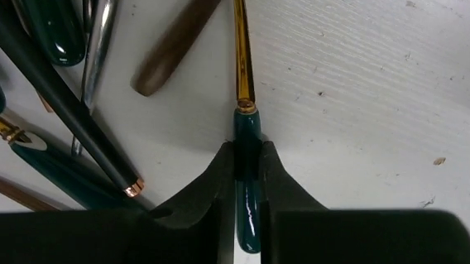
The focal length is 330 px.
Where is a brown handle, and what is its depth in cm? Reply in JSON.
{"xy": [178, 46], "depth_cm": 12.3}
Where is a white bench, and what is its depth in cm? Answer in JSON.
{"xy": [393, 71], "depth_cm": 13.5}
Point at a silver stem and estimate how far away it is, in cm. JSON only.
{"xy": [107, 13], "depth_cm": 12.0}
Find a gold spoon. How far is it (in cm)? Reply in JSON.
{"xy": [239, 21], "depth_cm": 11.9}
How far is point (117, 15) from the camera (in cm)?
12.3
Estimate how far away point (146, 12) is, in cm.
12.3
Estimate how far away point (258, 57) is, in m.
0.131
